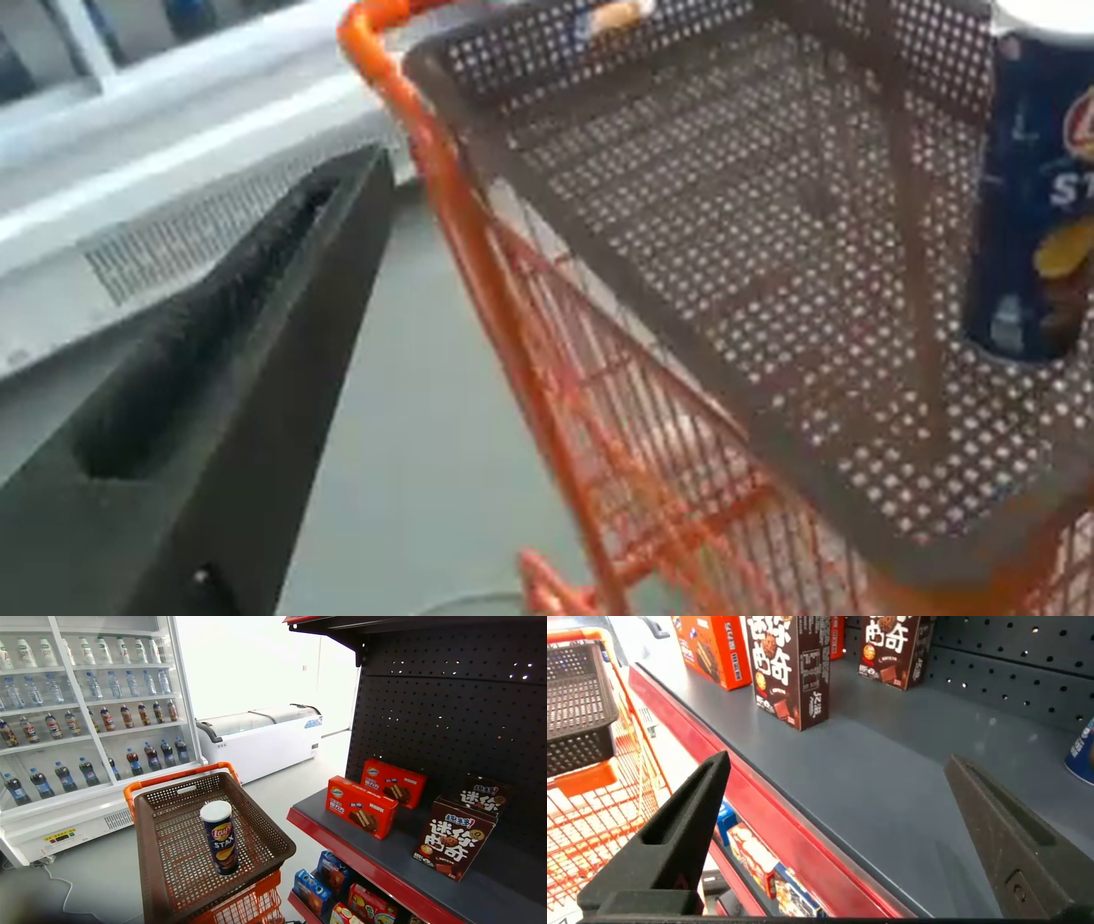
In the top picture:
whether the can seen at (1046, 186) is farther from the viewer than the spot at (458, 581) no
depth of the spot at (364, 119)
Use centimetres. 172.8
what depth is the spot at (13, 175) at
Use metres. 1.593
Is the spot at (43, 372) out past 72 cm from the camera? yes
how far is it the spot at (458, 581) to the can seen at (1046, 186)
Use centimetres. 108.2
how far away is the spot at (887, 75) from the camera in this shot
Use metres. 0.693
